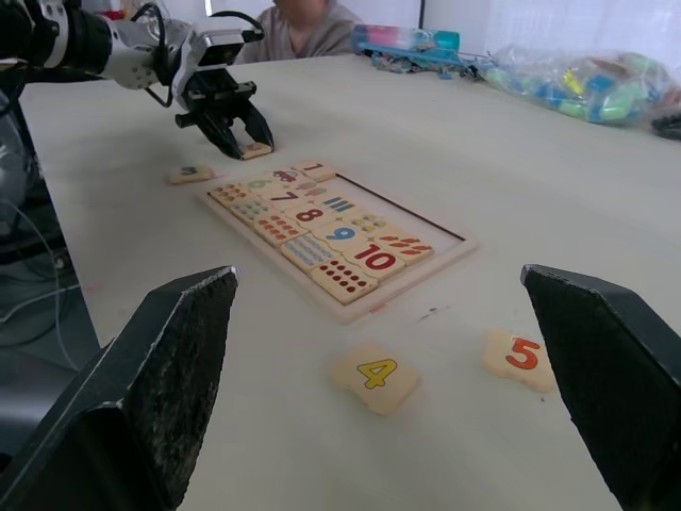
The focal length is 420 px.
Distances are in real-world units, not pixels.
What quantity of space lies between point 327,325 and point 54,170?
0.353 metres

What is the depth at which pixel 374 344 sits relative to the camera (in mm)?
226

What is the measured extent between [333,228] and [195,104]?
0.240 metres

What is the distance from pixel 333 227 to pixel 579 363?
0.252 metres

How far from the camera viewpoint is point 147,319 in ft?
0.224

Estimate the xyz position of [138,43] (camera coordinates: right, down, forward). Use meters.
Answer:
(-0.202, -0.212, 0.422)

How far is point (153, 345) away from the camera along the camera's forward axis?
63mm

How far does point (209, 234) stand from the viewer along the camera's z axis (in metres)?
0.320

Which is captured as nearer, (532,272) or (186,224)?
(532,272)

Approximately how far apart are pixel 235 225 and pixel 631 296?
0.290 metres

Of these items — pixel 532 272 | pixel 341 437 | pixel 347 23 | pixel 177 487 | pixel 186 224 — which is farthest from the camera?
pixel 347 23

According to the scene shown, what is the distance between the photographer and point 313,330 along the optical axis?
235mm

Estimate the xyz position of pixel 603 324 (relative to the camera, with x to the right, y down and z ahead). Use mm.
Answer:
(48, 14, 71)

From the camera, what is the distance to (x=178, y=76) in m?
0.431

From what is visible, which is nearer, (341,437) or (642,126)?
(341,437)

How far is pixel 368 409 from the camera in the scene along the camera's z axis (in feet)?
0.626

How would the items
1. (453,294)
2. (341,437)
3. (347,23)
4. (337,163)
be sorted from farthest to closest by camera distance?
(347,23), (337,163), (453,294), (341,437)

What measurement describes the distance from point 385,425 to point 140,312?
0.475 feet

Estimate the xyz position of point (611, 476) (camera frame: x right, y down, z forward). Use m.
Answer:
(0.050, 0.041, 0.070)

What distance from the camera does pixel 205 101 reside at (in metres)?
0.445

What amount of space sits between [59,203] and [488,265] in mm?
364

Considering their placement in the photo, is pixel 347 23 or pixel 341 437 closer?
pixel 341 437

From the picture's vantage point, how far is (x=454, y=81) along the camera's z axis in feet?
2.573
